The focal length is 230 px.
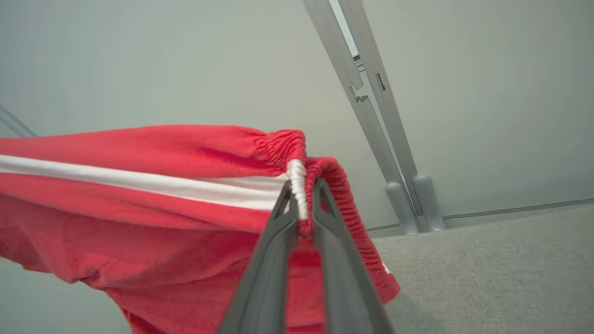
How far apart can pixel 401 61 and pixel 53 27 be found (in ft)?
2.569

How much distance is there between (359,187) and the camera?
1.995ft

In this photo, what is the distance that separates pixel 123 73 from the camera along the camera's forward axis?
53.8cm

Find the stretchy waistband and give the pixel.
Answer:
(283, 144)

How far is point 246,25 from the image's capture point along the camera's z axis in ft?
1.381

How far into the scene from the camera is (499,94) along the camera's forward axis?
1.317ft

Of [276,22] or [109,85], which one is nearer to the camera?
[276,22]

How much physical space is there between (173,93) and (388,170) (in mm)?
549

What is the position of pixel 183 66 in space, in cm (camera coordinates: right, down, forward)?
(-24.8, -21.8, 49.7)

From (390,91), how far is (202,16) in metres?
0.386

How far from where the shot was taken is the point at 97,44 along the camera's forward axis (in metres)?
0.503

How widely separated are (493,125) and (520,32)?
0.555 ft

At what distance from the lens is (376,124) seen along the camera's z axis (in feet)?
1.609

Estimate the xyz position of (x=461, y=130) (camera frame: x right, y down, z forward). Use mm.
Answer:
(334, -73, 459)

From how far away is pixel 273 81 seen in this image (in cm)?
47.8

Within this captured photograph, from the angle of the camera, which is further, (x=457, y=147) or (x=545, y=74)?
(x=457, y=147)

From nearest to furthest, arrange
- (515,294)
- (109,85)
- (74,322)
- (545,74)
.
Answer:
(515,294), (545,74), (109,85), (74,322)

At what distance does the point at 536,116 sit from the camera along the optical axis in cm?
40.9
